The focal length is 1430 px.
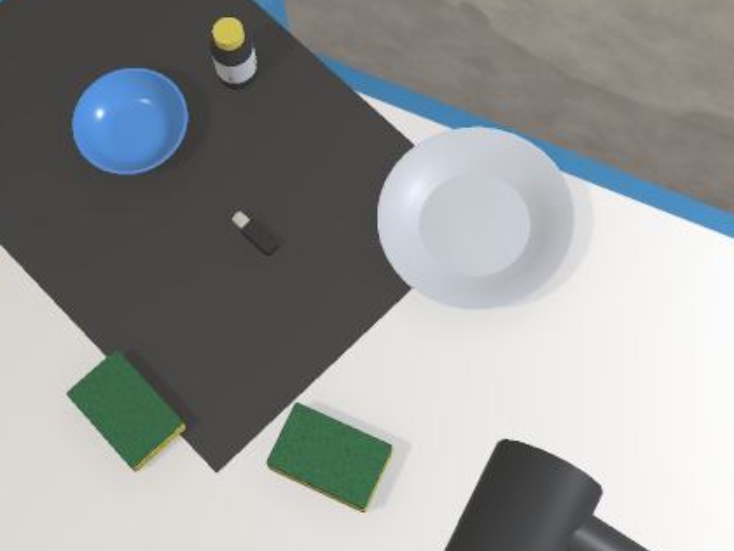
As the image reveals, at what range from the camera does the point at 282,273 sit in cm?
141.5

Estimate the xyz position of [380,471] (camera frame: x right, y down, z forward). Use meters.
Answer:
(0.012, 0.180, 1.322)

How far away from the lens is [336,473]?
1.322m

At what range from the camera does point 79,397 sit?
4.443 feet

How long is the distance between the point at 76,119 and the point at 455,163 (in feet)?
1.266

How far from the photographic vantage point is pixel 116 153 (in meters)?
1.459

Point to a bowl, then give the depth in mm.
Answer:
[130, 121], 1470 mm

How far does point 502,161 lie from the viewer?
4.706 feet

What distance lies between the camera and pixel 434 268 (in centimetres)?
140.4

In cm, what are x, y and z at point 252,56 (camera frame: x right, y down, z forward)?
(-11.5, -22.1, 144.4)

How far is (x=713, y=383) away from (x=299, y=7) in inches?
37.24

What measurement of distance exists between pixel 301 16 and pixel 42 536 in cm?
99.6

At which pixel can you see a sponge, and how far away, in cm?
(126, 410), 134.9 cm

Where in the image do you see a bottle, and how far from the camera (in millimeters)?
[233,55], 1419 millimeters

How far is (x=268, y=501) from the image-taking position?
52.82 inches

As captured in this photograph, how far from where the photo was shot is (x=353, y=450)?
4.359ft
